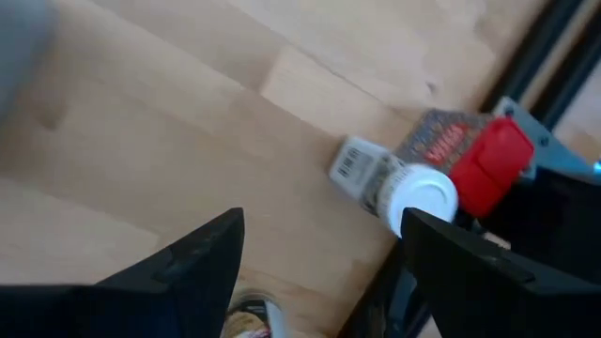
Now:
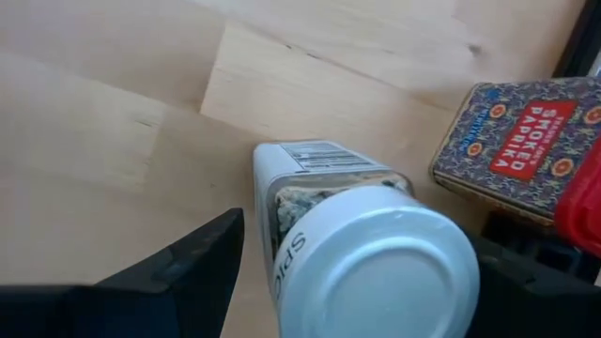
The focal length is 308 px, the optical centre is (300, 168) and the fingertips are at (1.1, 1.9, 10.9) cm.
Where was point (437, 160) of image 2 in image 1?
[398, 150]
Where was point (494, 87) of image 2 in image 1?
[437, 113]
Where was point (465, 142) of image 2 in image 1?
[415, 142]
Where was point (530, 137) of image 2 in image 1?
[446, 142]
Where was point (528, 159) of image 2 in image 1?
[442, 153]
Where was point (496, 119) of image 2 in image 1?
[434, 131]
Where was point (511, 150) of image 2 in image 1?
[436, 148]
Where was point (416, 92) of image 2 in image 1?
[393, 107]
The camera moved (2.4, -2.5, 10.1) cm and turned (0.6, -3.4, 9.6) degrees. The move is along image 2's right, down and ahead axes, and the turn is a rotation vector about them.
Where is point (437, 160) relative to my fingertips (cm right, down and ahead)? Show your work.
Same point in image 1: (398, 150)
Lens distortion: small, but the shift is too small to rely on once the turn is undone
Estimated depth ~ 18.4 cm
Right of the camera = (x - centre x) * depth / focal length = (437 - 300) * 18.4 / 308 = 8.2 cm
Down from the camera = (y - centre y) * depth / focal length = (160 - 168) * 18.4 / 308 = -0.5 cm
From the fingertips = (right, down, depth) - fingertips = (8.2, -0.5, 18.4) - (1.1, 1.9, 10.9) = (7.1, -2.4, 7.5) cm
Between the fingers? no
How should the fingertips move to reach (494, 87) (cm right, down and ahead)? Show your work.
Same point in image 1: (437, 113)
Lens distortion: small
Without the rotation = (437, 113) rotated by (-0.6, 3.4, -9.6) degrees = (448, 91)
Disparity in x = 448 - 494 = -46 px
Pixels from centre = 448 - 300 = 148 px
Depth = (focal length * move right - pixels from centre * move ahead) / disparity = (308 * 2.4 - 148 * 10.1) / (-46) = (739.2 - 1494.8) / (-46) = -755.6 / (-46) = 16.4 cm
Right of the camera = (x - centre x) * depth / focal length = (494 - 300) * 16.4 / 308 = 10.3 cm
Down from the camera = (y - centre y) * depth / focal length = (87 - 168) * 16.4 / 308 = -4.3 cm
From the fingertips = (right, down, depth) - fingertips = (10.3, -4.3, 16.4) - (1.1, 1.9, 10.9) = (9.2, -6.2, 5.5) cm
Between the fingers? no
